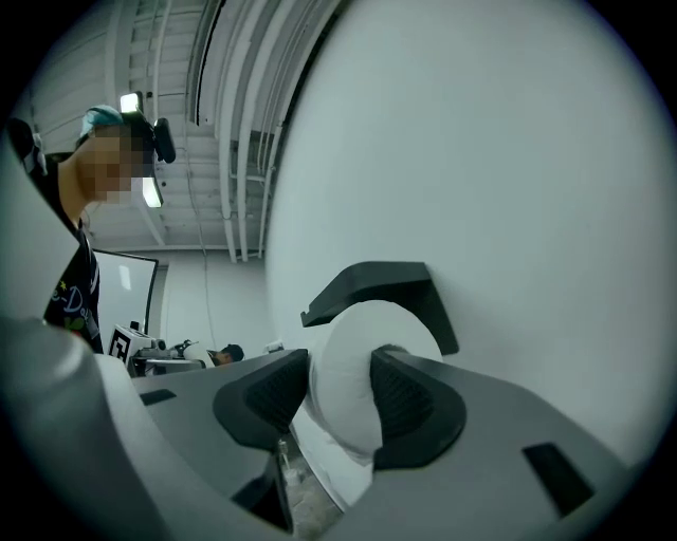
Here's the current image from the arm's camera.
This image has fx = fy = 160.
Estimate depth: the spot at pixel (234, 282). 211.4 centimeters
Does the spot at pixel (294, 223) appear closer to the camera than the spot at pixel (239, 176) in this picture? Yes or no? yes
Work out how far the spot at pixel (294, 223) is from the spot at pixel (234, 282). 204.3 centimeters
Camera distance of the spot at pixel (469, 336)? 11.7 centimeters
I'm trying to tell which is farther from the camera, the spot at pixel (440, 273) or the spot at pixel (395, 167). the spot at pixel (395, 167)
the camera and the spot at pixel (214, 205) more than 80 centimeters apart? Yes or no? yes
